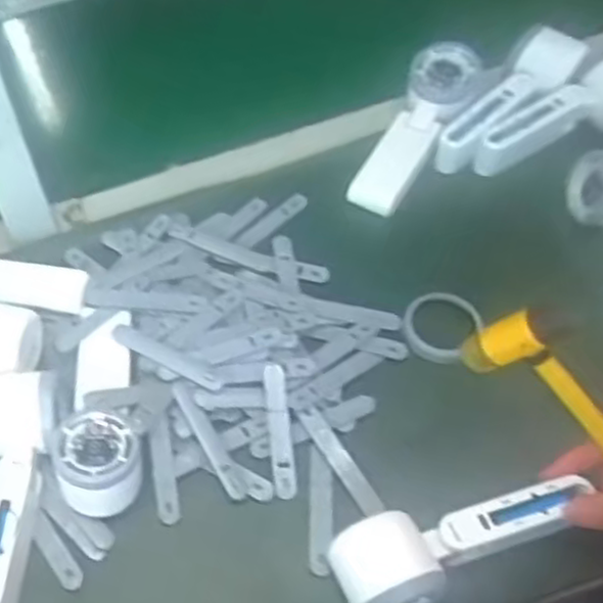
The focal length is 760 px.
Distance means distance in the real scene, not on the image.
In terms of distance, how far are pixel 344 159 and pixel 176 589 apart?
0.406 m

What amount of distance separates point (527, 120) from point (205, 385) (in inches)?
14.36

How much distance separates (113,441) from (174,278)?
6.42 inches

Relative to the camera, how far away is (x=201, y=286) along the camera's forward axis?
23.50 inches

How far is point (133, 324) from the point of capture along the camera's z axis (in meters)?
0.561

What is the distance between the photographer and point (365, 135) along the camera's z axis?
719 millimetres

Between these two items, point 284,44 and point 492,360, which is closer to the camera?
point 492,360

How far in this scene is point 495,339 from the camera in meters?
0.473

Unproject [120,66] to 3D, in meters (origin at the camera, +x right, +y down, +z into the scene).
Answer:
(-0.255, -0.329, 1.047)

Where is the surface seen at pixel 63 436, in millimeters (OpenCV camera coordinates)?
(-158, 90, 483)

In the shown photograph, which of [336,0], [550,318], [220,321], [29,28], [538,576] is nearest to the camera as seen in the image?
[538,576]

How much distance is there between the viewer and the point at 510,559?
1.647 ft

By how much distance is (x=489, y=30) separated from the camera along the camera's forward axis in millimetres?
1290

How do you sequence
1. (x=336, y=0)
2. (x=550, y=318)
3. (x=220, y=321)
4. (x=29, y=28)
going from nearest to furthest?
1. (x=220, y=321)
2. (x=550, y=318)
3. (x=29, y=28)
4. (x=336, y=0)

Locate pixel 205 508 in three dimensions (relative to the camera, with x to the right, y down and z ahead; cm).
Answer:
(-6.6, 14.2, 51.2)

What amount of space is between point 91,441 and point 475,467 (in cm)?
30.1

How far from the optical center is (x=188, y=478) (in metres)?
0.520

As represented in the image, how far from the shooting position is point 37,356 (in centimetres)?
57.5

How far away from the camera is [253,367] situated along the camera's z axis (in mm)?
555

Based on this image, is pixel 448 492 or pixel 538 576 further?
pixel 448 492

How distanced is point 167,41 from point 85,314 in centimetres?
58.6

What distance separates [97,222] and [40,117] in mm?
515

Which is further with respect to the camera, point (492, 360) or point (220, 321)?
point (220, 321)
